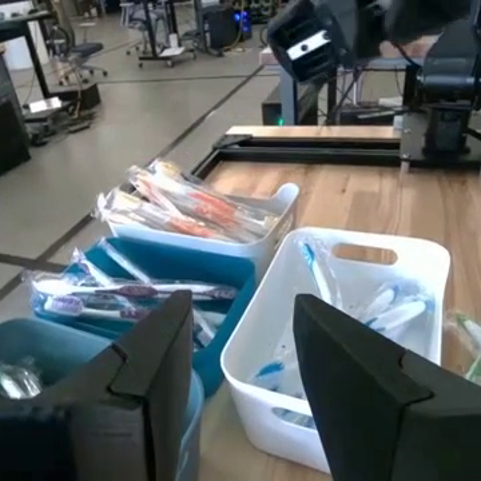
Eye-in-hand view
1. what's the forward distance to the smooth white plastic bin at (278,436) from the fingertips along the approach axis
Looks like 13.3 cm.
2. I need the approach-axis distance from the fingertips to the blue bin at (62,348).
22.0 cm along the approach axis.
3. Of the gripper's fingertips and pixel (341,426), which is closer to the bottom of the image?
Pixel (341,426) is nearer the bottom of the image than the gripper's fingertips.
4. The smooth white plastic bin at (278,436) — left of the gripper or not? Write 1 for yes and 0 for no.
0
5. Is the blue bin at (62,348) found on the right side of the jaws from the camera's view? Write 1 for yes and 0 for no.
0
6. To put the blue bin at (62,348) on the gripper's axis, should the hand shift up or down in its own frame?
To aim directly at the blue bin at (62,348), the end effector must shift, in its own frame, down.
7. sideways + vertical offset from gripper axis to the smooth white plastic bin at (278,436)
Move the gripper 3.9 cm right and 16.6 cm down.
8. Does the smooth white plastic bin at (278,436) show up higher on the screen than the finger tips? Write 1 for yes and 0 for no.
0.
